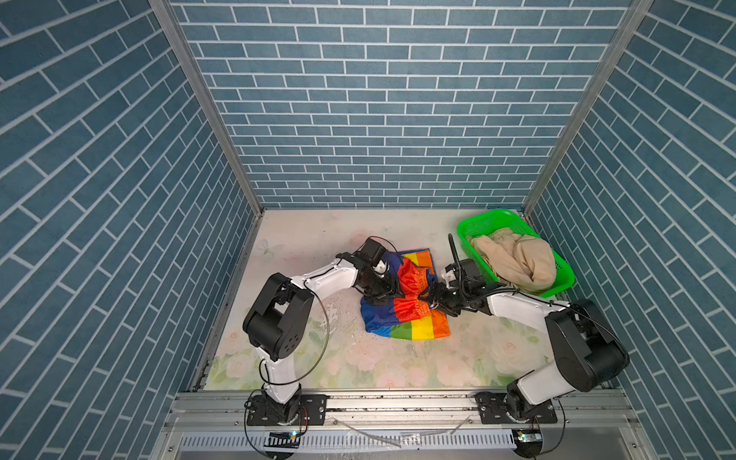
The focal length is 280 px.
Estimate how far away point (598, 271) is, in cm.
86.5
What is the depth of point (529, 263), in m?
0.94
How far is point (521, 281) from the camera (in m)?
0.91
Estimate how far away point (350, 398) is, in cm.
78.3
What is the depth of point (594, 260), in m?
0.88
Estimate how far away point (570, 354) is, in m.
0.45
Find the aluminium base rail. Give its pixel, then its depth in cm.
(621, 411), 76.9 cm
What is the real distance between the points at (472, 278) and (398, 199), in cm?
59.6
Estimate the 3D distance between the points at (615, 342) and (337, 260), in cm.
54.5
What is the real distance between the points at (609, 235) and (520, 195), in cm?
45.0
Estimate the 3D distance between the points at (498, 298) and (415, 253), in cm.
43.5
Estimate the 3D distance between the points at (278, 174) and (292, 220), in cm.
20.2
